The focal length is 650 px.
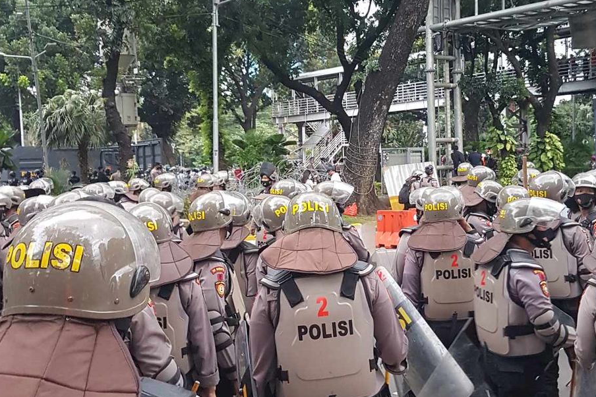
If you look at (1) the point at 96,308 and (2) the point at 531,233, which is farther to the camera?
(2) the point at 531,233

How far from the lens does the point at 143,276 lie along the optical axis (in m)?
1.98

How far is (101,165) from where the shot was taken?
3477 cm

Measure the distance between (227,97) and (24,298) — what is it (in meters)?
34.5

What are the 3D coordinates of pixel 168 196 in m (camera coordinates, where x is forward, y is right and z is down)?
(6.49, -1.27, -0.02)

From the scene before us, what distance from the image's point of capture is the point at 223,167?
2531 centimetres

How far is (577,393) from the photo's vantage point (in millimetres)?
4813

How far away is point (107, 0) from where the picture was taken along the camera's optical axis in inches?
663

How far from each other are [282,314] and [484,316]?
1822 mm

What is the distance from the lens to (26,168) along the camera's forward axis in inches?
1254

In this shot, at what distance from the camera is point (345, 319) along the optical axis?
10.8 ft

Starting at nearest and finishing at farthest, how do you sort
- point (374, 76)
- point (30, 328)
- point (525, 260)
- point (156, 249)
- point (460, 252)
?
point (30, 328) → point (156, 249) → point (525, 260) → point (460, 252) → point (374, 76)

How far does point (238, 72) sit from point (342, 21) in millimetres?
13915

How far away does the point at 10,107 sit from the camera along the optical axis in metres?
39.0

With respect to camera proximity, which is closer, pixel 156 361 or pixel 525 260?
pixel 156 361

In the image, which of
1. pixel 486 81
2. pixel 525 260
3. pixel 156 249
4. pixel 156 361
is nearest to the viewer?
pixel 156 249

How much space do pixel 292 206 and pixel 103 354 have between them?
6.82 feet

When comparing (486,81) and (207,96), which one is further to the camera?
(207,96)

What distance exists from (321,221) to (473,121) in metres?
20.9

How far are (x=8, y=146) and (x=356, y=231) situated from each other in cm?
2088

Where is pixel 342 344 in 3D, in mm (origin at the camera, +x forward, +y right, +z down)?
(3294, 225, 734)

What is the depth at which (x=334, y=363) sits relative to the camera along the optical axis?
3298 millimetres

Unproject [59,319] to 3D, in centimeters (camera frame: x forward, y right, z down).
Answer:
(179, -64, 32)
